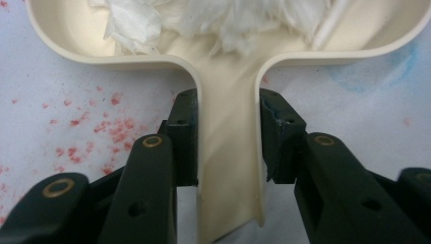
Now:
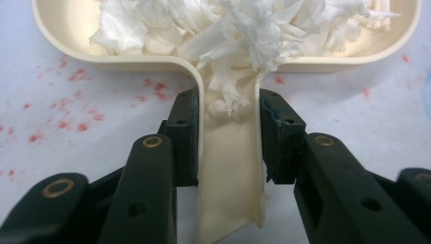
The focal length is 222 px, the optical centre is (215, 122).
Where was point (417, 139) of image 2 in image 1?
[331, 105]
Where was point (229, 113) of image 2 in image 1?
moved
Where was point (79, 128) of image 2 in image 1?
hidden
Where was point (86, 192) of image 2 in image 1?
on the gripper
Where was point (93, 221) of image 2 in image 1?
on the gripper
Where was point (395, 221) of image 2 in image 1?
on the gripper
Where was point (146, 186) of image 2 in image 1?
on the gripper
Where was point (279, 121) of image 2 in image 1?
on the gripper
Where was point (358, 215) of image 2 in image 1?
on the gripper
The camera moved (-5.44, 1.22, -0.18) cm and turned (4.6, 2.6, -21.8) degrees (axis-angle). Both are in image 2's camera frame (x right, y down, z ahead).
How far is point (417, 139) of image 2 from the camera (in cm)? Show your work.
Same point in image 1: (331, 105)
Lens distortion: small
With the camera's turn undone = (331, 105) rotated by (-4.6, -2.6, 21.8) degrees = (314, 164)
Disparity in x = 314 - 417 = -103 px
Pixels from centre = 314 - 215 = 99 px
Depth = (focal length * move right - pixels from centre * move ahead) / disparity = (222 * (-5.44) - 99 * (-0.18)) / (-103) = (-1207.68 - (-17.82)) / (-103) = -1189.86 / (-103) = 11.6 cm
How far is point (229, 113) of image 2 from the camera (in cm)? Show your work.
Same point in image 1: it moved, so can't triangulate
Depth ≈ 9.6 cm
